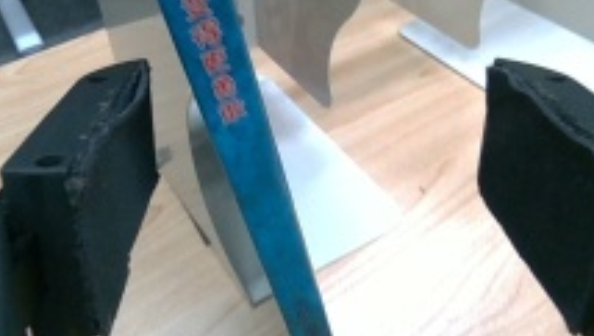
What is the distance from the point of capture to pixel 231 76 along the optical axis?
0.078 m

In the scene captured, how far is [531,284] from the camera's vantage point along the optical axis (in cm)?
25.5

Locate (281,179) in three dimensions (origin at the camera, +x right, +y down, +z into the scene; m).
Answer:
(-0.002, 0.002, 0.094)

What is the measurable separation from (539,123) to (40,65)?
37.5 cm

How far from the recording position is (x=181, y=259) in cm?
27.3

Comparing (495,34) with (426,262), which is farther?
(495,34)

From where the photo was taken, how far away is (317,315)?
0.119m

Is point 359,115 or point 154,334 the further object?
point 359,115

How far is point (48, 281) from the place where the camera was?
0.078m

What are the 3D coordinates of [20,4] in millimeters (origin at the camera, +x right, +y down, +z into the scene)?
(-818, -484, 1724)

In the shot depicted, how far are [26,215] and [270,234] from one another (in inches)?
1.55

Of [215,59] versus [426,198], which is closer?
[215,59]

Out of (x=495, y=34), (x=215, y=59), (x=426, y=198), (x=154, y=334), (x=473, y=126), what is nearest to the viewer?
(x=215, y=59)

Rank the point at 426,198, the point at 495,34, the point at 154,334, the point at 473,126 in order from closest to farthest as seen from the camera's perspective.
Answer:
the point at 154,334, the point at 426,198, the point at 473,126, the point at 495,34

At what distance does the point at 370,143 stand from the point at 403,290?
0.091 m

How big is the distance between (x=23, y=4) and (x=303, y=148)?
73.23 inches

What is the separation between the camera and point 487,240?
27.2 centimetres

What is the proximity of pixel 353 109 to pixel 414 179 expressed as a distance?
0.061m

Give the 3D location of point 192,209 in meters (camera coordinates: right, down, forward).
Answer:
(-0.049, 0.019, 0.282)

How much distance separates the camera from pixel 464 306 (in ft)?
0.819

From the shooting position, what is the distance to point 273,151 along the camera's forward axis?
0.292 ft

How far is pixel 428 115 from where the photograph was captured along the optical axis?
1.097ft

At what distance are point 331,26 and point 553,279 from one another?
0.644 feet
